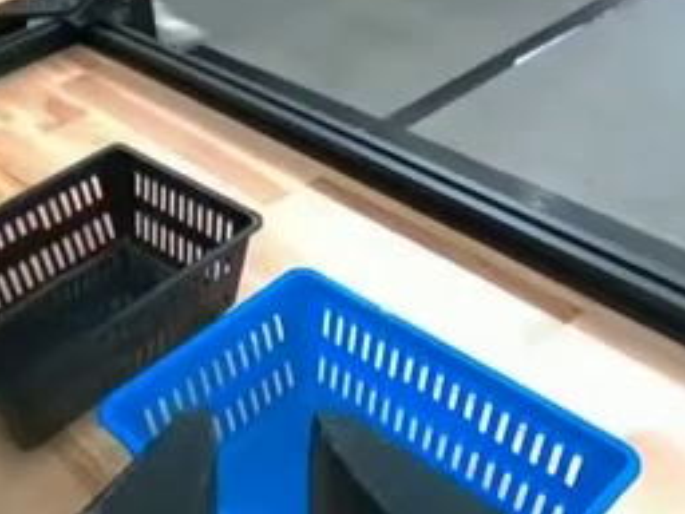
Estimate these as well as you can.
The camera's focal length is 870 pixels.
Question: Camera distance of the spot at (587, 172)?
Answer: 210.0 centimetres

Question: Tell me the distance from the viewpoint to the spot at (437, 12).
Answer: 278.9 centimetres

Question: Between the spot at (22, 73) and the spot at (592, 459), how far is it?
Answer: 51.7 centimetres

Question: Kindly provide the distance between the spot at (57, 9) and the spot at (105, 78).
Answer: 9.8 centimetres

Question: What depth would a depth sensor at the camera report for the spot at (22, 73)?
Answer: 64.5 centimetres

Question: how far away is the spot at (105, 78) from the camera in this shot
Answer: 63.5 centimetres

